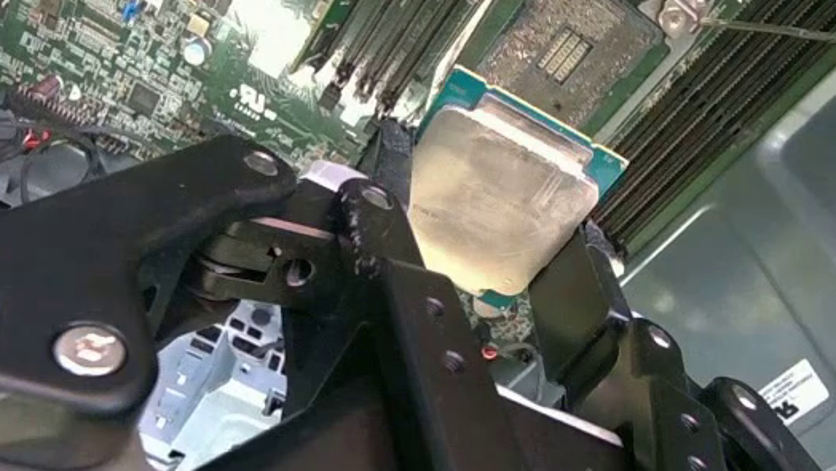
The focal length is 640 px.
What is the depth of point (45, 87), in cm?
25.8
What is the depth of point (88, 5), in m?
0.240
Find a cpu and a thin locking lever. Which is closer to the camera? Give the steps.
Cpu: at (501, 192), depth ≈ 14.2 cm
Thin locking lever: at (780, 29), depth ≈ 23.5 cm
Comparison: 14.2 < 23.5
Answer: cpu
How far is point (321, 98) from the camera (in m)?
0.243
